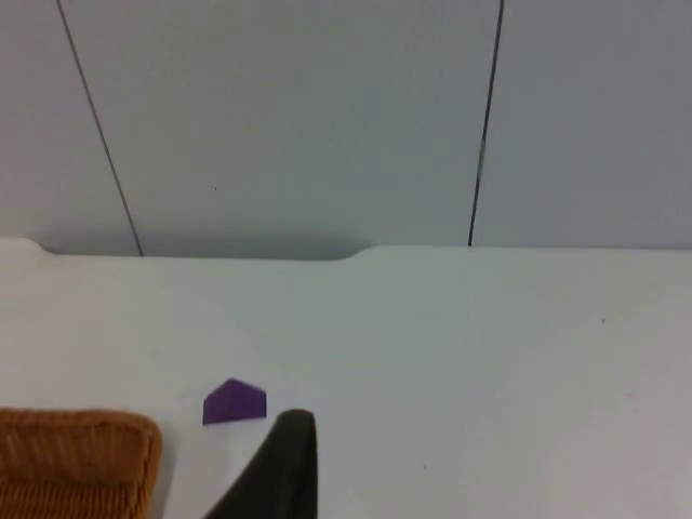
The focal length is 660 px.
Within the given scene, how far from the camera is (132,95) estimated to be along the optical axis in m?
0.67

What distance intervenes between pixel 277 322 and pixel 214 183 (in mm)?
178

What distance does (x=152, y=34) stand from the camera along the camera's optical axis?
626mm

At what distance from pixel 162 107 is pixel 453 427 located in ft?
1.41

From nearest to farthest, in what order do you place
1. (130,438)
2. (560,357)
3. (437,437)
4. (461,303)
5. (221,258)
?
(130,438) < (437,437) < (560,357) < (461,303) < (221,258)

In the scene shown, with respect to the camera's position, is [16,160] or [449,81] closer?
[449,81]

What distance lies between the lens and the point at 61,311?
0.72 m

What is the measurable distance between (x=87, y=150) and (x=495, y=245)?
47.3 cm

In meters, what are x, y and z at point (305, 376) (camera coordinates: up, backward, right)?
(-0.097, -0.644, -0.039)

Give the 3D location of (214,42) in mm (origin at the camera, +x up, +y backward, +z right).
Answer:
(223, -626, -123)

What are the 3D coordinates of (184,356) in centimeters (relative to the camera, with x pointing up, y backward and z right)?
(-7.9, -66.9, -16.3)

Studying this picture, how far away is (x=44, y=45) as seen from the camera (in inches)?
25.32

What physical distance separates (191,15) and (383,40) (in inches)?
6.97

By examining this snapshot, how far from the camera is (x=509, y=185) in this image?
0.71 m

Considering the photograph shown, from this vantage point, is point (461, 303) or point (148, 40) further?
point (461, 303)

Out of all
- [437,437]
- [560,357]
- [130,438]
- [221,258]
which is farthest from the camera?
[221,258]

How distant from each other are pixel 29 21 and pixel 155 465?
1.413 feet

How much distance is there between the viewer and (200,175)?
0.74m

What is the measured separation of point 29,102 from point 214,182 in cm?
20.2

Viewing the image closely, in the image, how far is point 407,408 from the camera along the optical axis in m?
0.61

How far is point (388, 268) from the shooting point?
0.76 metres

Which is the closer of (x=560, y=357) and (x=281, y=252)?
(x=560, y=357)

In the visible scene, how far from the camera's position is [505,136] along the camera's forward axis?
0.67m
